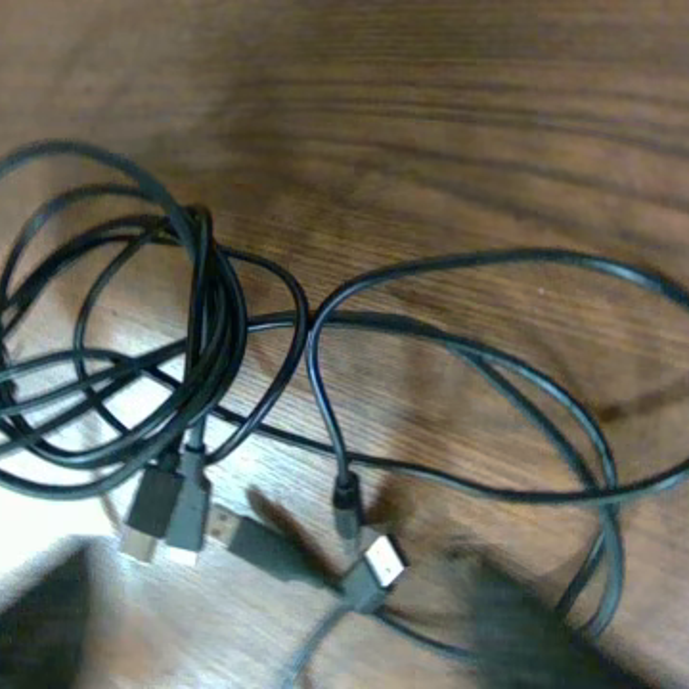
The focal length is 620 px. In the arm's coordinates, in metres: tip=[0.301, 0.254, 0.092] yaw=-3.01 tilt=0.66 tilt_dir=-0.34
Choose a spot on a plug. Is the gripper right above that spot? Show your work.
Plug: at (150, 513)
Spot straight below the gripper: (493, 423)
Error right in the picture ≈ -0.068 m
Error up in the picture ≈ -0.019 m
Picture right, in the arm's axes = (cos(yaw), sin(yaw)) = (cos(-3.01), sin(-3.01)) = (-0.991, -0.131)
Picture up, in the arm's axes = (-sin(yaw), cos(yaw)) = (0.131, -0.991)
Move = error right * picture right + error up * picture up = -0.068 * (-0.991, -0.131) + (-0.019) * (0.131, -0.991) = (0.065, 0.028) m
New position = tip + move = (0.301, 0.254) + (0.065, 0.028) = (0.366, 0.282) m
Distance to move = sqrt(0.065^2 + 0.028^2) = 0.071 m
Lined up (within 0.02 m)? 0.071 >= 0.02, so no
